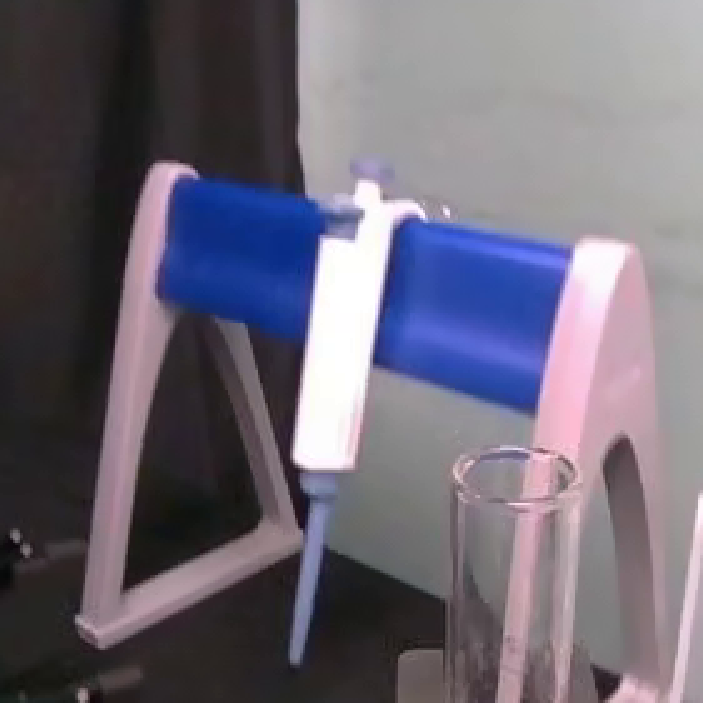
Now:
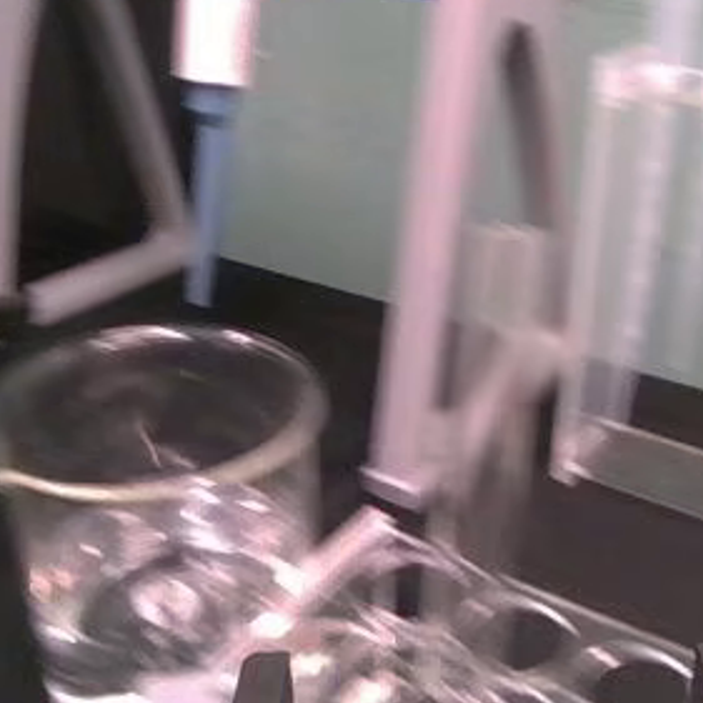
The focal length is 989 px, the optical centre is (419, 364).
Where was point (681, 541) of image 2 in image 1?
out of view
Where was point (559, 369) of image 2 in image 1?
out of view
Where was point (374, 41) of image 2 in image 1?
hidden
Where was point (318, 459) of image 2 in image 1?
out of view
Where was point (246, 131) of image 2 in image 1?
hidden
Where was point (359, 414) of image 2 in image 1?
out of view
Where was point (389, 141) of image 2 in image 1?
hidden
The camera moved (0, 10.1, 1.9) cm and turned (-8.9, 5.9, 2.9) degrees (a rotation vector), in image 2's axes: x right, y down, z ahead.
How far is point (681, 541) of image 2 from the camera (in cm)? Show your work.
In image 1: out of view, so can't triangulate
Depth ≈ 41.9 cm
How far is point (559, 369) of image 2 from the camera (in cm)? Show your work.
In image 1: out of view, so can't triangulate
Depth ≈ 53.2 cm
